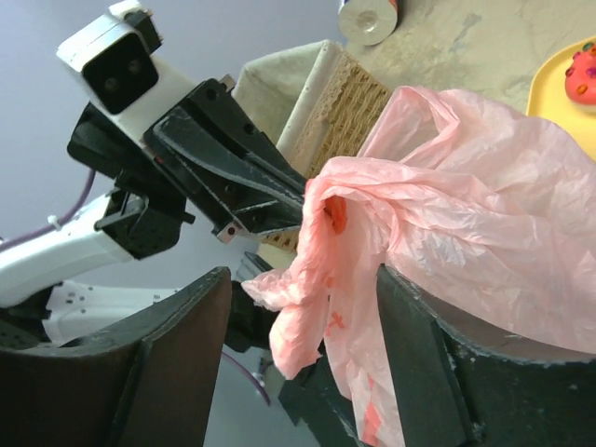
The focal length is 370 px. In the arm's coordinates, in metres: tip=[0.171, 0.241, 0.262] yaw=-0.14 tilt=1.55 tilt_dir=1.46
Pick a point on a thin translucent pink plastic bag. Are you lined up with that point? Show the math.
Thin translucent pink plastic bag: pixel (482, 214)
Spot straight below the gripper: (580, 375)
Gap right in the picture ≈ 0.059 m (as if seen from straight overhead; perspective puts the point's pixel left of the landing spot)
Gap up in the picture ≈ 0.011 m
Picture right, in the arm's axes = (cos(yaw), sin(yaw)) = (cos(-0.14), sin(-0.14)) = (0.990, -0.140)
Picture up, in the arm's axes = (-sin(yaw), cos(yaw)) = (0.140, 0.990)
Move = gap right × picture right + gap up × picture up = 0.059 × (0.990, -0.140) + 0.011 × (0.140, 0.990) = (0.060, 0.003) m
New position = tip + move = (0.171, 0.241) + (0.060, 0.003) = (0.231, 0.244) m
Distance to move = √(0.060² + 0.003²) = 0.060 m
Lined up (within 0.02 m)? 0.060 ≥ 0.02, so no
